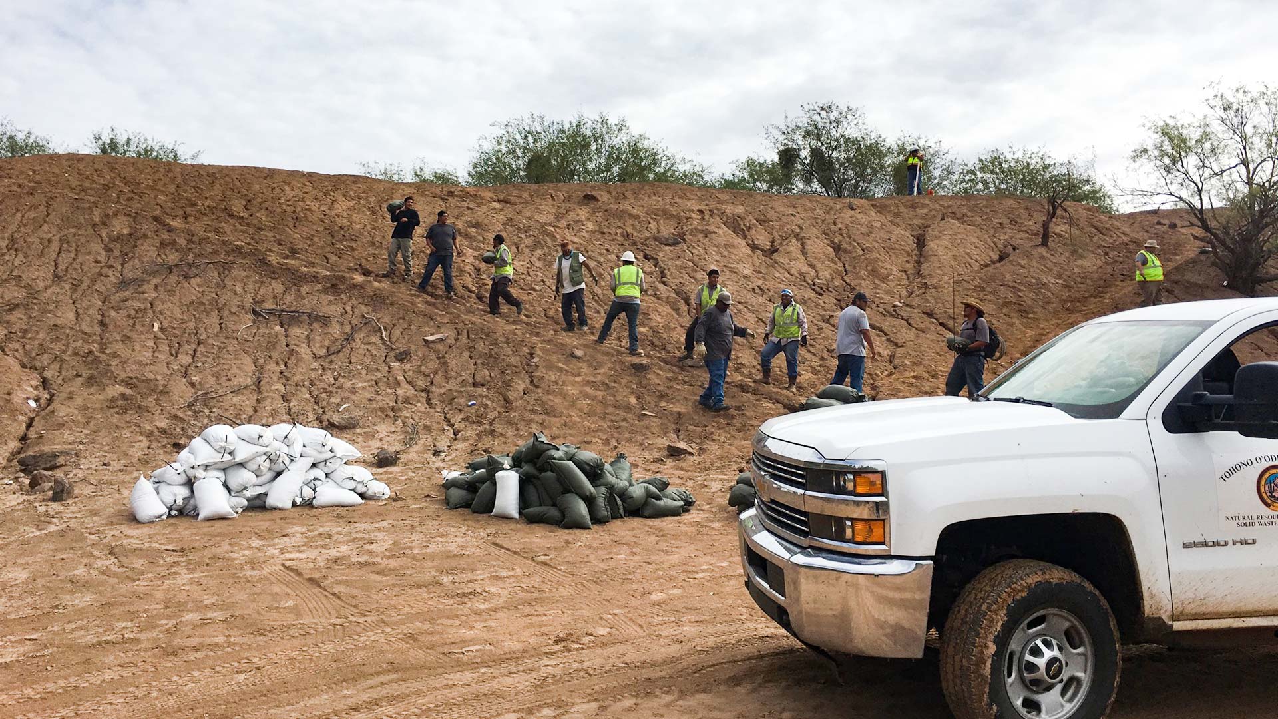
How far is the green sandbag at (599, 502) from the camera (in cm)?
940.6
